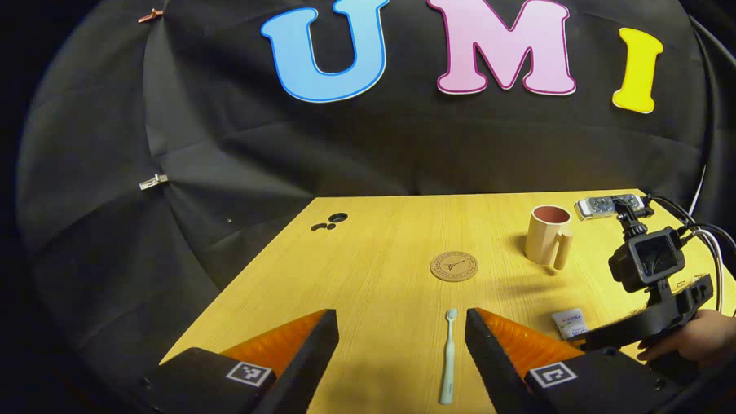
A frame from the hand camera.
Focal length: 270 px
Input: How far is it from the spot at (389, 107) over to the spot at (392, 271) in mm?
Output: approx. 429 mm
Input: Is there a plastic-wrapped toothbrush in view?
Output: nope
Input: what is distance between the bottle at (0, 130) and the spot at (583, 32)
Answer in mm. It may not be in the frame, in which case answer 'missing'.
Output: missing
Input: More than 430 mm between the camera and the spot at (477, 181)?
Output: yep
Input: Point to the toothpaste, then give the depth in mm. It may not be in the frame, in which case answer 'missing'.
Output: missing
